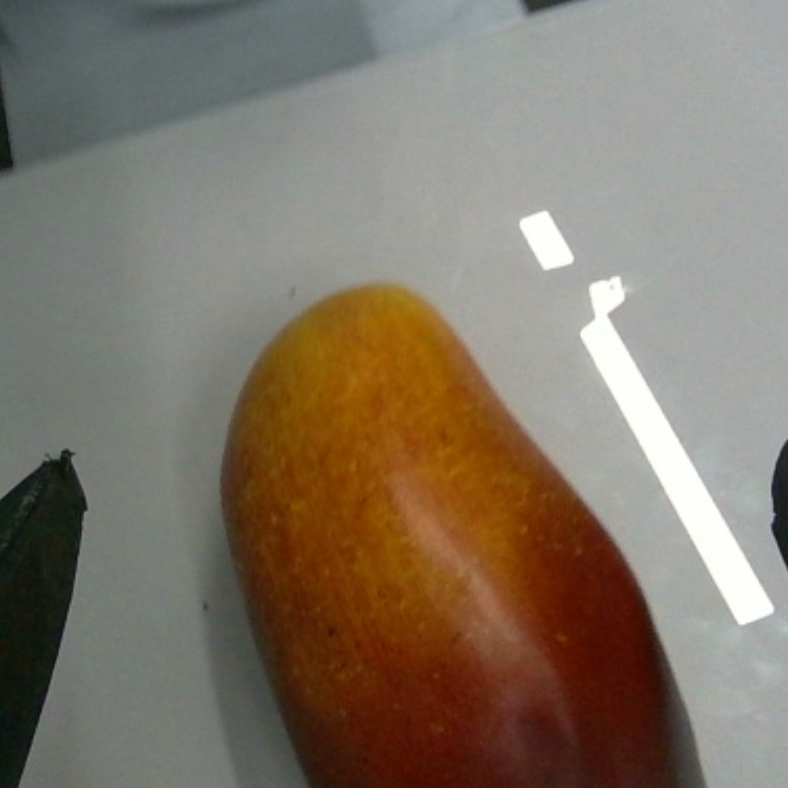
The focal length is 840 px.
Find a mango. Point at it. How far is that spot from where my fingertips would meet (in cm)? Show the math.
Where the fingertips would meet: pixel (418, 491), depth ≈ 10.0 cm
Mango: pixel (455, 631), depth ≈ 11.8 cm
Forward = object depth - fingertip depth = 11.8 - 10.0 = 1.8 cm
Right of the fingertips ≈ 0.7 cm
Down from the fingertips ≈ 2.4 cm
Distance = √(forward² + right² + down²) = √(1.8² + 0.7² + 2.4²) = 3.1 cm
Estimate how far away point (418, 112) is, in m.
0.24
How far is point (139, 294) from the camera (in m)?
0.22
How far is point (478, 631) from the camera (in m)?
0.12
